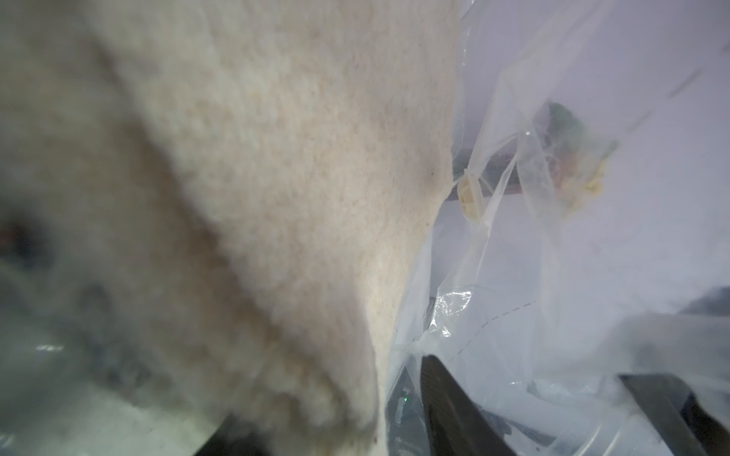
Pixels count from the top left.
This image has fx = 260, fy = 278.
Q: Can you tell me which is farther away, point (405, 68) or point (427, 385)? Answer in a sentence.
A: Between point (427, 385) and point (405, 68), the one that lies farther from the camera is point (405, 68).
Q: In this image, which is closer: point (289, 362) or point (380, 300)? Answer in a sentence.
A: Measured from the camera, the closer of point (289, 362) and point (380, 300) is point (289, 362).
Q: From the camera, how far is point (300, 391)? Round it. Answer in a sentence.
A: As far as I can tell, point (300, 391) is 9 cm from the camera.
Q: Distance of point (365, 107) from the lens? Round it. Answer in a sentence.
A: As far as I can tell, point (365, 107) is 11 cm from the camera.
